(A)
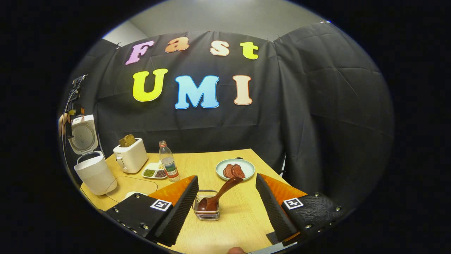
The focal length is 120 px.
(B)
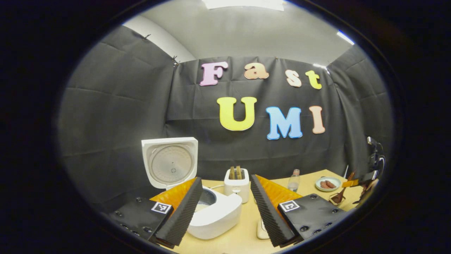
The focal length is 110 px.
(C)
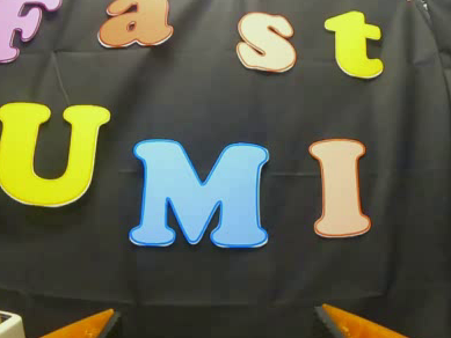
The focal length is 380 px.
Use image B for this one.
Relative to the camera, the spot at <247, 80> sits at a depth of 39 inches.
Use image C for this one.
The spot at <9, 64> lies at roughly 40 inches from the camera.
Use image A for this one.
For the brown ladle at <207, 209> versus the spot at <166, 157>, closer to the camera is the brown ladle at <207, 209>.
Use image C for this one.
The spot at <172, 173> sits 39 inches from the camera.
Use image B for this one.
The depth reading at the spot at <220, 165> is 37 inches.
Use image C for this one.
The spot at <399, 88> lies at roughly 43 inches from the camera.
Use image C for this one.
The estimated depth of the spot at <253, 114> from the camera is 41 inches.
